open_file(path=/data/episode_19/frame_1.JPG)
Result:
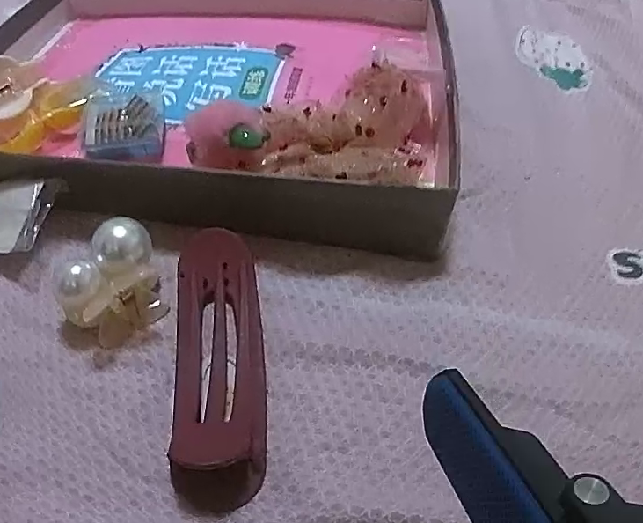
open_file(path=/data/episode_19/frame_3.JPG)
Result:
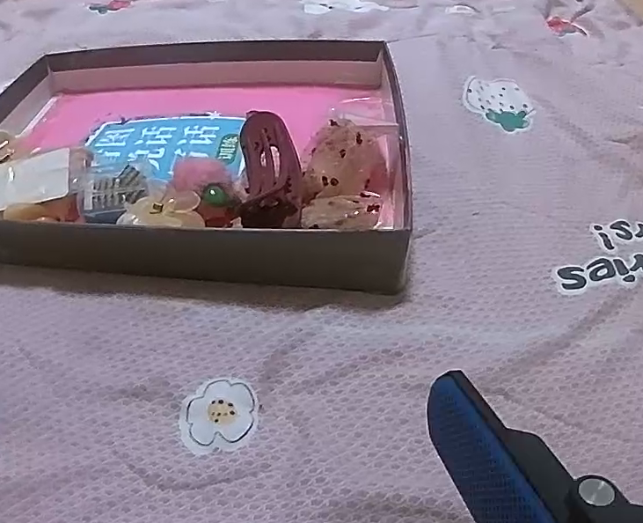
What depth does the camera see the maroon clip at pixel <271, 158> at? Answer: 311 mm
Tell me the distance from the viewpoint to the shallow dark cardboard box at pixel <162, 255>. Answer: 262 mm
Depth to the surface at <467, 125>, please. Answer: 370 mm
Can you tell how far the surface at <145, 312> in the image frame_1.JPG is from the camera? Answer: 204 mm
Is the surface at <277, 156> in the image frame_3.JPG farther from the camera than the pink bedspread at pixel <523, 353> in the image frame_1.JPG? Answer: Yes
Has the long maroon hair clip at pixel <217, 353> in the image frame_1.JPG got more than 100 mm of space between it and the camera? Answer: Yes
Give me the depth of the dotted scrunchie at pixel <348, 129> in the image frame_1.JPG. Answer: 249 mm
